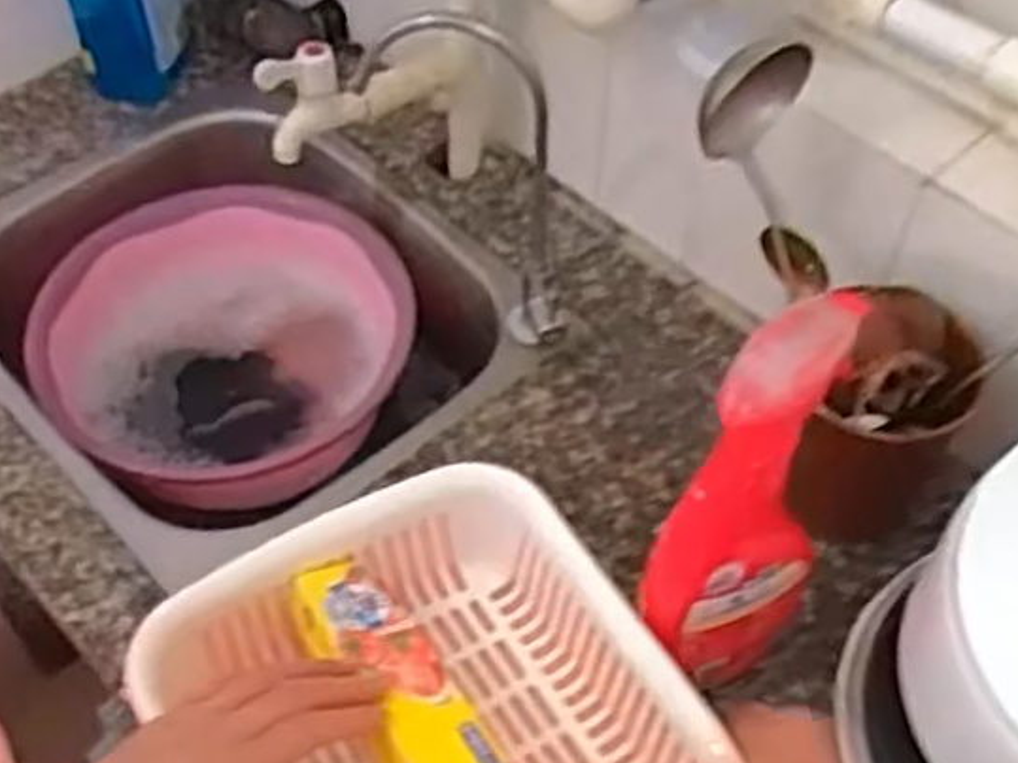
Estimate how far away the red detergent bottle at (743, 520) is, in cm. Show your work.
Endpoints: (854, 291), (689, 675)
Physical span ≈ 21.2 cm
Span in the image = √((854 - 689)² + (675 - 291)²) = 418 px
Focal length ≈ 1250 px
Depth = focal length × physical span / span in the image = 1250 × 21.2 / 418 = 63.4 cm
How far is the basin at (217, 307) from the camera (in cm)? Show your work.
Endpoints: (23, 342), (414, 342)
Physical span ≈ 32.7 cm
Span in the image = 414 - 23 = 391 px
Depth = focal length × physical span / span in the image = 1250 × 32.7 / 391 = 104.5 cm
